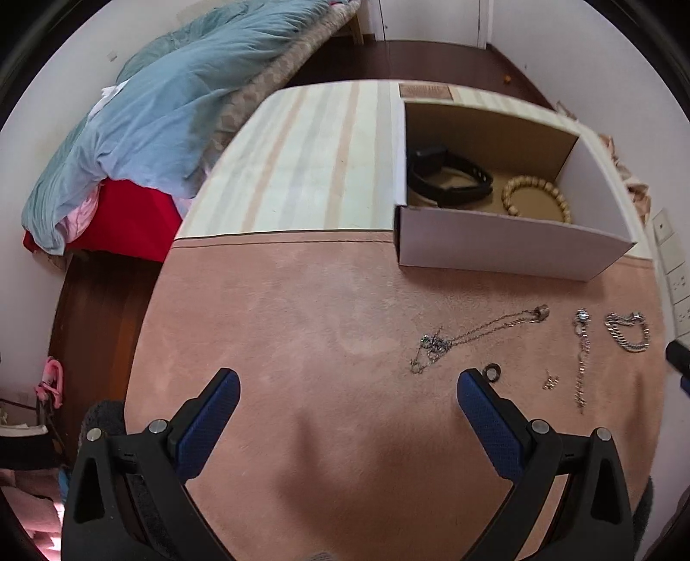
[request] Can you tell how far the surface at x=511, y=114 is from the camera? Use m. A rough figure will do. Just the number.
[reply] 0.15
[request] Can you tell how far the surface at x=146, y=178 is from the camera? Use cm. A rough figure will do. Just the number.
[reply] 27
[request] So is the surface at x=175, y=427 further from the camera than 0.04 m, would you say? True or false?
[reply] true
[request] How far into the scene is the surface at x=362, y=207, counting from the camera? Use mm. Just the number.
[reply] 219
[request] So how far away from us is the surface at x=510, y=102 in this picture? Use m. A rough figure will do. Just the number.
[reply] 0.26
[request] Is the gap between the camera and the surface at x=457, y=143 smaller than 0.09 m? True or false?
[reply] false
